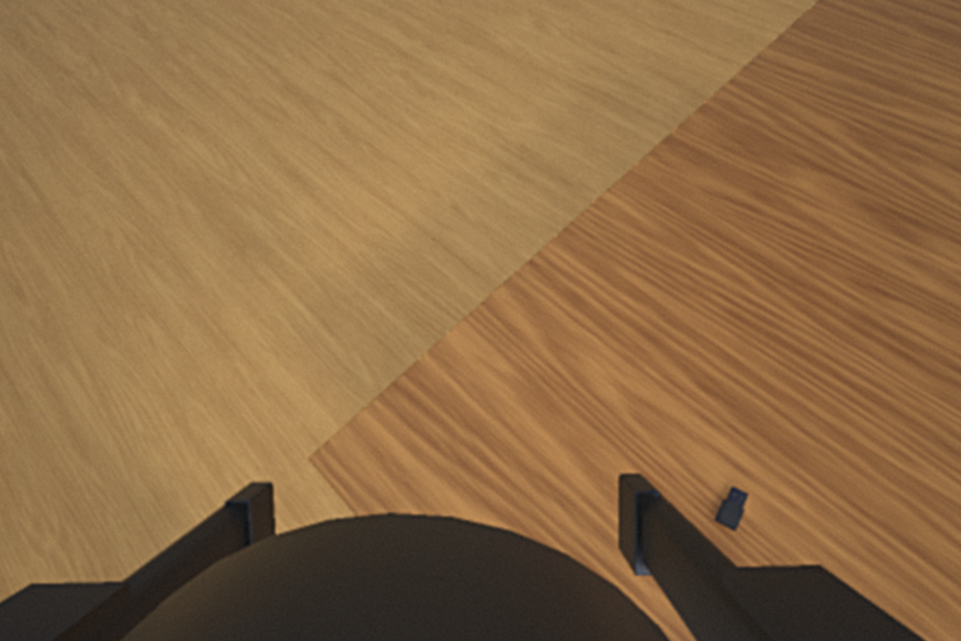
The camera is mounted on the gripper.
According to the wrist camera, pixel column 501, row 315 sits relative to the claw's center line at 62 mm up.
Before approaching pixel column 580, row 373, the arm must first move 99 mm to the right and 12 mm up.
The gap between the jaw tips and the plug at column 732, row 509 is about 299 mm.
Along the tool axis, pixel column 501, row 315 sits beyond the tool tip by 330 mm.
